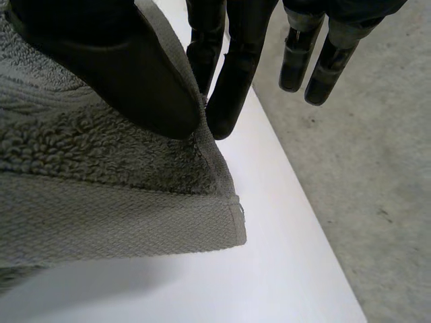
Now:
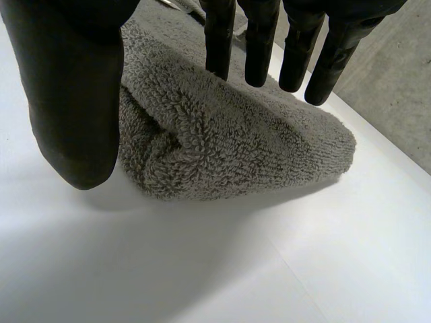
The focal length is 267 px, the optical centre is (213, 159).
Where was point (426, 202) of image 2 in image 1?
[258, 178]
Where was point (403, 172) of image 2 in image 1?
[254, 146]
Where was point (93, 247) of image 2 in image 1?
out of view
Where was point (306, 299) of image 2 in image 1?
out of view
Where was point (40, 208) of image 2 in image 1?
out of view
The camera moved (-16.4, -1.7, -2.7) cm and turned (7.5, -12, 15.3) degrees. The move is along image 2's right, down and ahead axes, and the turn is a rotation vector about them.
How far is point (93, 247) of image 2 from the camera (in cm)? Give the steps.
Same point in image 1: out of view, so can't triangulate
Depth ≈ 14.8 cm
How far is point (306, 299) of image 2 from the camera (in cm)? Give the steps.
Same point in image 1: out of view, so can't triangulate
Depth ≈ 18.5 cm
